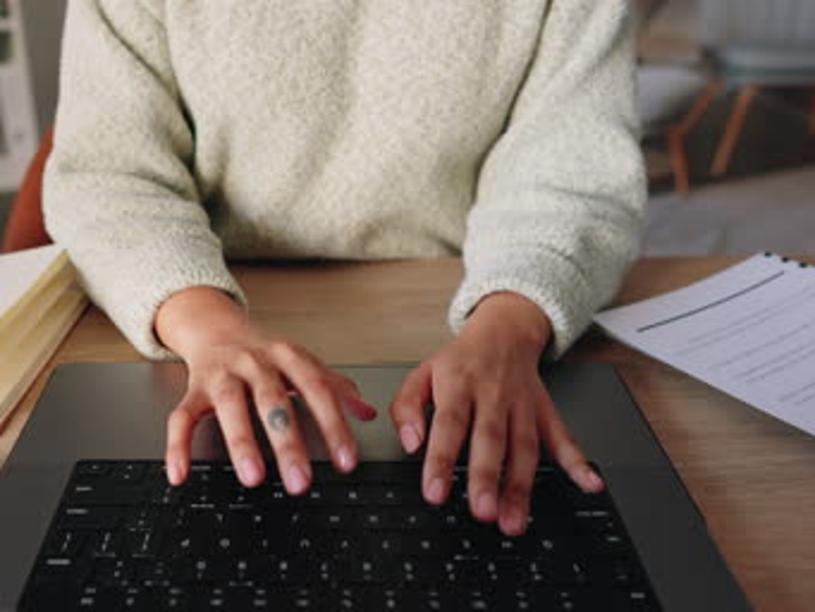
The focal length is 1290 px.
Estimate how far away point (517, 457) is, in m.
0.65
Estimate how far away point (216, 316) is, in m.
0.76
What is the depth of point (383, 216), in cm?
98.3
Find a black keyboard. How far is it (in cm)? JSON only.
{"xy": [326, 548], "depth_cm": 60.3}
